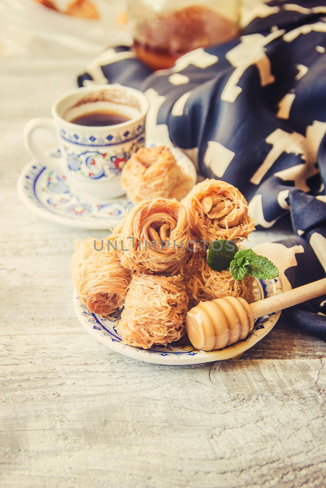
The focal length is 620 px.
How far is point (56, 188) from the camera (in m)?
0.523
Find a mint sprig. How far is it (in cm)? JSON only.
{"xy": [240, 261], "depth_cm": 37.4}
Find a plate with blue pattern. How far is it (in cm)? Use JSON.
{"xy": [183, 345], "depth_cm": 37.5}
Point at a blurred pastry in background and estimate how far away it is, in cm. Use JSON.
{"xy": [155, 175], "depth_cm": 47.4}
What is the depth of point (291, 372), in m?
0.382
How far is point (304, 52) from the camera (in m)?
0.522
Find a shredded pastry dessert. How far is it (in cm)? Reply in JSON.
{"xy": [154, 237], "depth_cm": 35.6}
